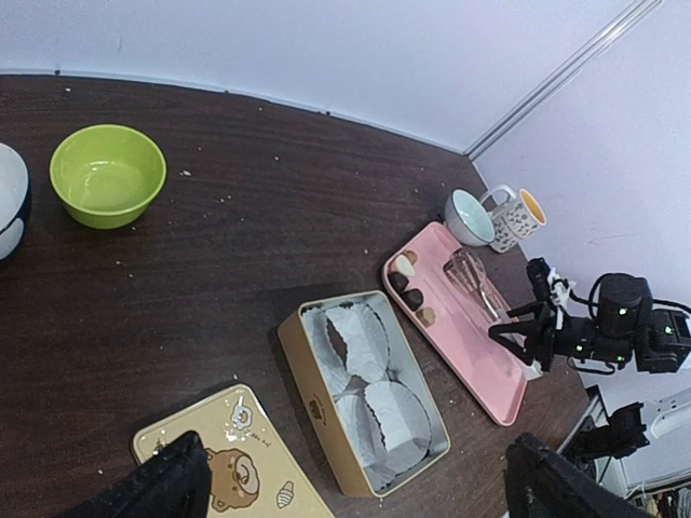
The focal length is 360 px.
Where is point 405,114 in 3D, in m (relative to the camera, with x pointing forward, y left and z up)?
(0.735, -0.109, 0.335)

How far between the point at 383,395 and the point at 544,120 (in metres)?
0.811

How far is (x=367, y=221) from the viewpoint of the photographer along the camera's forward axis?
1.728 ft

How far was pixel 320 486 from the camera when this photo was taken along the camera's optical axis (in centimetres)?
29.6

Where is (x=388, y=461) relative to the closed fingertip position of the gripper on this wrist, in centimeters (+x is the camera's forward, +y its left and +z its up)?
(23.0, -3.1, -13.5)

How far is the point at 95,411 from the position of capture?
22.0 centimetres

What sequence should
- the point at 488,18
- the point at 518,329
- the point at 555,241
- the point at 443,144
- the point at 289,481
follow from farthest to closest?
the point at 443,144
the point at 555,241
the point at 488,18
the point at 518,329
the point at 289,481

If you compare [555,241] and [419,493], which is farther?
[555,241]

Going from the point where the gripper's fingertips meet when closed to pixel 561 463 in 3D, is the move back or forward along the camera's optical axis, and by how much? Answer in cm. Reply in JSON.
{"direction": "back", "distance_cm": 2.3}

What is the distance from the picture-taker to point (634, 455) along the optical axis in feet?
2.089

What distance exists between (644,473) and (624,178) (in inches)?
28.57

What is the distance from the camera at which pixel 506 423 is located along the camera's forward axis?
475 mm

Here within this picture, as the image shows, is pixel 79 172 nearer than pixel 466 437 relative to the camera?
Yes

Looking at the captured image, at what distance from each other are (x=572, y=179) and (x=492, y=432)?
64.0cm

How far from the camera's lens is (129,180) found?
31.8 centimetres

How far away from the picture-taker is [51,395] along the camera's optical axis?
0.202 metres

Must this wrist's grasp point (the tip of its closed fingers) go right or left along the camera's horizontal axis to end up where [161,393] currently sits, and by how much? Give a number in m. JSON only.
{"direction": "left", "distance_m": 0.161}

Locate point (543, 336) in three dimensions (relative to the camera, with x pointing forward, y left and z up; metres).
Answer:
(0.429, -0.247, -0.087)

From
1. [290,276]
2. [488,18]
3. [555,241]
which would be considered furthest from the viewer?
[555,241]

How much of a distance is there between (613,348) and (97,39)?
0.790 meters

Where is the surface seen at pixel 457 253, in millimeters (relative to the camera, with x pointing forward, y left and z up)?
(587, -169, 27)

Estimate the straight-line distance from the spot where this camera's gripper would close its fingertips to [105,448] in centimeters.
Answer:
24.1

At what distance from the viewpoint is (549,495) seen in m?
0.067

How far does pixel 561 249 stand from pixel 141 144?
34.63 inches

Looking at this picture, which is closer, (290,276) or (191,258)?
(191,258)

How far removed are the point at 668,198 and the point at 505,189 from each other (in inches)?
15.90

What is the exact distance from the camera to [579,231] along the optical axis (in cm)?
76.2
